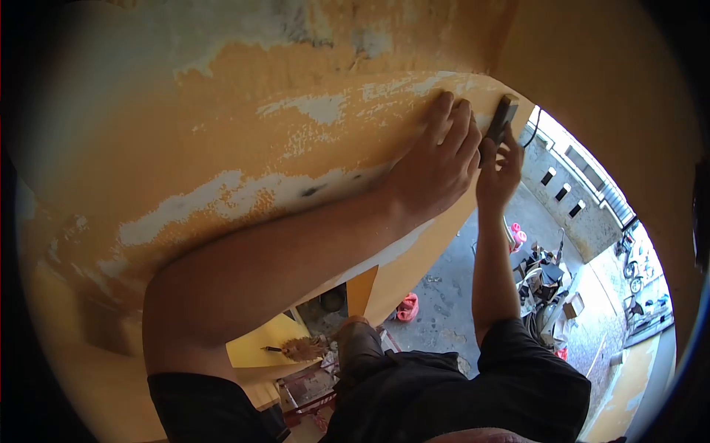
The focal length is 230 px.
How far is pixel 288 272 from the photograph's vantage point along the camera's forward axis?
0.528ft

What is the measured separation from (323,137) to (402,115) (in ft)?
0.243

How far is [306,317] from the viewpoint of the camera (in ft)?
8.183

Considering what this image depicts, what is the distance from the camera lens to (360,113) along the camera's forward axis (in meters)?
0.159

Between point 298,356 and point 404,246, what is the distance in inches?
35.10

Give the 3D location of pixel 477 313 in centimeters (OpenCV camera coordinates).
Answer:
(21.3, 18.3, 35.9)

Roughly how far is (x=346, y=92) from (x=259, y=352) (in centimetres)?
79.2

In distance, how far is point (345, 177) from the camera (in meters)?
0.206

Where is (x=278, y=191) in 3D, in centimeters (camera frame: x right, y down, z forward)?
(-6.7, -2.0, 17.2)

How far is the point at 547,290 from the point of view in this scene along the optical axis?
6.283 feet

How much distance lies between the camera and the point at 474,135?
0.200m

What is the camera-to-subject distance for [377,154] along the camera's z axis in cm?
20.4

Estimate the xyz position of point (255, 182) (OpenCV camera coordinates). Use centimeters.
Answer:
(-7.9, -2.4, 15.2)

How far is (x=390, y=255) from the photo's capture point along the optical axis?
0.463m

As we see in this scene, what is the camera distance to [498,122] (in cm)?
26.6

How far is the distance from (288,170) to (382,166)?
97 mm
